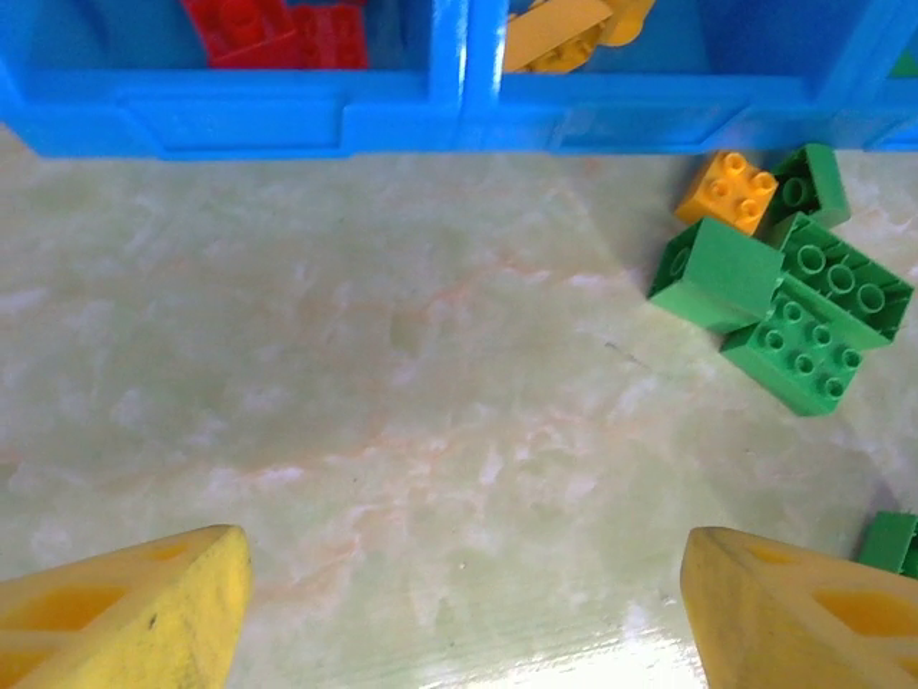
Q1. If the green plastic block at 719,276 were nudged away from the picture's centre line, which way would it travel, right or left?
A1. right

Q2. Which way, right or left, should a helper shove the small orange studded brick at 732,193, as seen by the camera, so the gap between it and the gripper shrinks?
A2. left

